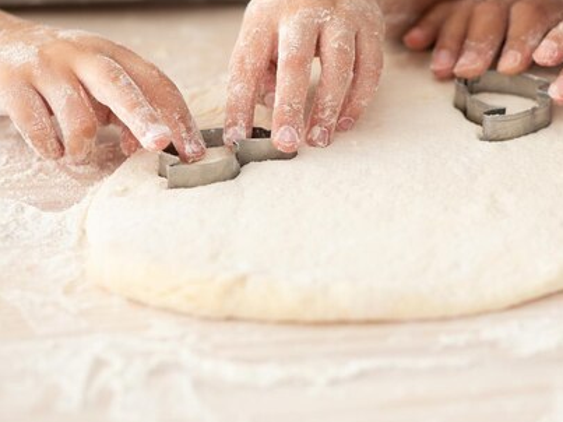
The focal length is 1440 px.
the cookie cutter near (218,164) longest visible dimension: 3.0 inches.
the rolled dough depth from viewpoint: 30.0 inches.
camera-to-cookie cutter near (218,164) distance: 31.1 inches.
